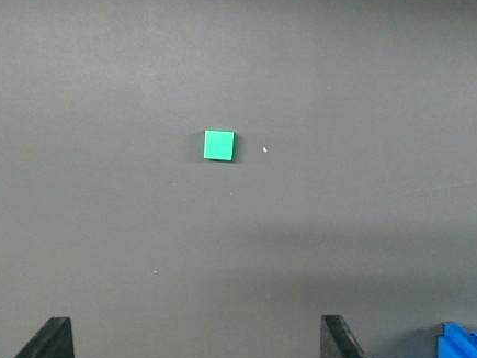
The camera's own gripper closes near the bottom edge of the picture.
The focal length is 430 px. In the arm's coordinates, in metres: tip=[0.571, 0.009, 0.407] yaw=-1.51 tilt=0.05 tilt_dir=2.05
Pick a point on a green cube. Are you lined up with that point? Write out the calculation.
Green cube: at (217, 141)
Spot straight below the gripper: (231, 197)
Error right in the picture ≈ -0.015 m
Error up in the picture ≈ 0.075 m
Picture right, in the arm's axes = (cos(yaw), sin(yaw)) = (cos(-1.51), sin(-1.51)) = (0.061, -0.998)
Picture up, in the arm's axes = (-sin(yaw), cos(yaw)) = (0.998, 0.061)
Move = error right × picture right + error up × picture up = -0.015 × (0.061, -0.998) + 0.075 × (0.998, 0.061) = (0.074, 0.020) m
Goal = tip + move = (0.571, 0.009) + (0.074, 0.020) = (0.645, 0.029) m
Length of the move = √(0.074² + 0.020²) = 0.077 m
Lined up (within 0.02 m)? 0.077 ≥ 0.02, so no
